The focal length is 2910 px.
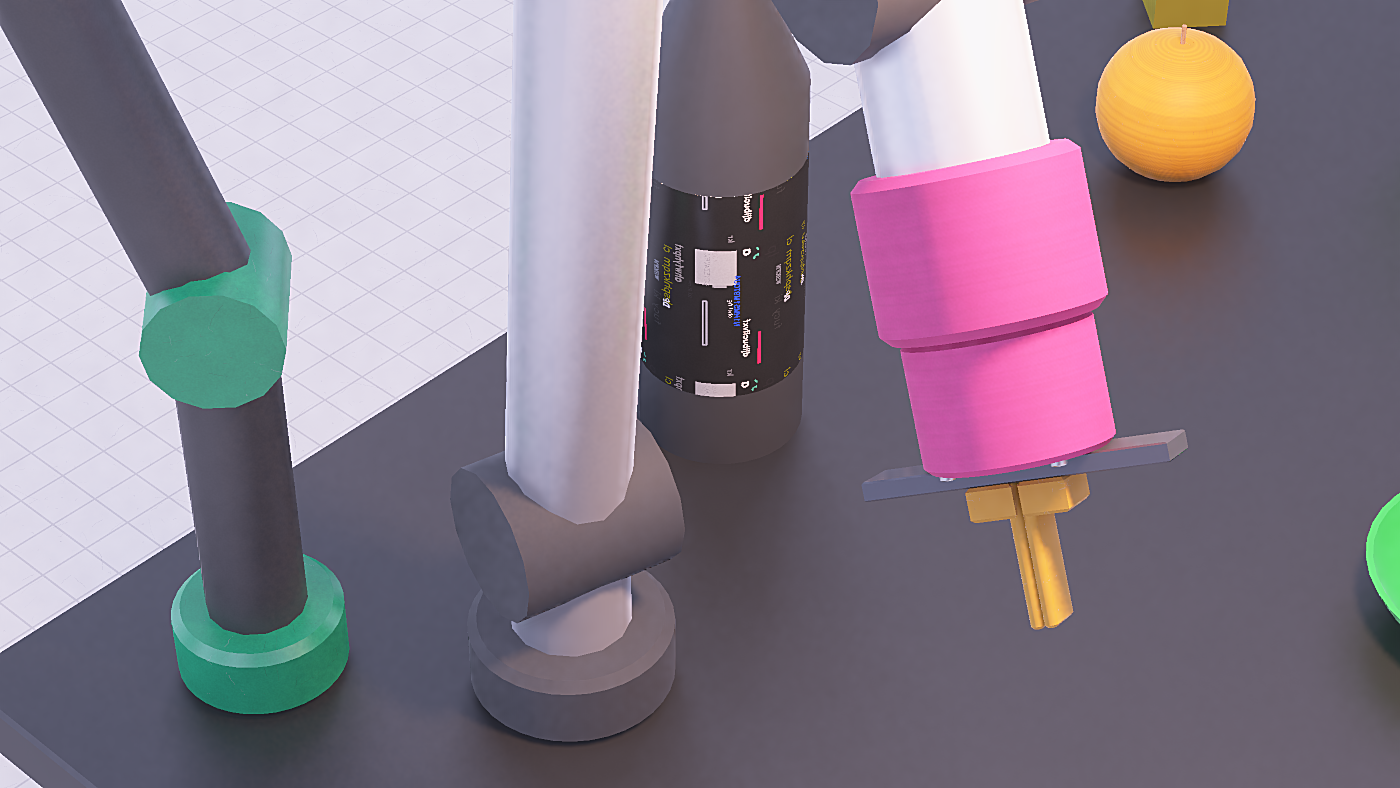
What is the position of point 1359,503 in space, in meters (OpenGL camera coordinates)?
(0.297, -0.049, -1.311)

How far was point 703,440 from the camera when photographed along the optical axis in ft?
4.35

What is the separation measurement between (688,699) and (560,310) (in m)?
0.23

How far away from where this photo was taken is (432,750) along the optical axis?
119.4 centimetres

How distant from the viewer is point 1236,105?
1.46 metres

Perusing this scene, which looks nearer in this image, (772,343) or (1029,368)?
(1029,368)

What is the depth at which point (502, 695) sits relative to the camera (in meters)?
1.19

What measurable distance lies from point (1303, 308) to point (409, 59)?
1672 mm

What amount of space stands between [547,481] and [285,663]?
151mm

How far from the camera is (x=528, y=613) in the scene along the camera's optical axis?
114.5cm

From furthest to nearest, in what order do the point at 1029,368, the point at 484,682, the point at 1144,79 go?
the point at 1144,79, the point at 484,682, the point at 1029,368

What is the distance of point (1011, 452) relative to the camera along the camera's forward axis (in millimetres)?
821

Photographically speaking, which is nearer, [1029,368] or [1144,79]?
[1029,368]

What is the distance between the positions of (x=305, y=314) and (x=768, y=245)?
56.06 inches

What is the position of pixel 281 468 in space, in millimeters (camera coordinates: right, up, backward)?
(-166, -30, -1155)

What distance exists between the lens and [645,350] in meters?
1.32

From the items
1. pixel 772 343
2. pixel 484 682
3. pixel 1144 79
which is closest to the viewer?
pixel 484 682

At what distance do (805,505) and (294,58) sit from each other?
175.5 cm

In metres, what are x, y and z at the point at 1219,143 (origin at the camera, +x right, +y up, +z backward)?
(0.262, 0.126, -1.465)

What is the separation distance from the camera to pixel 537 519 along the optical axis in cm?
113.1

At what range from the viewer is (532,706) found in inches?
46.57

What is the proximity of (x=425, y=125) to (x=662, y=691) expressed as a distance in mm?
1723
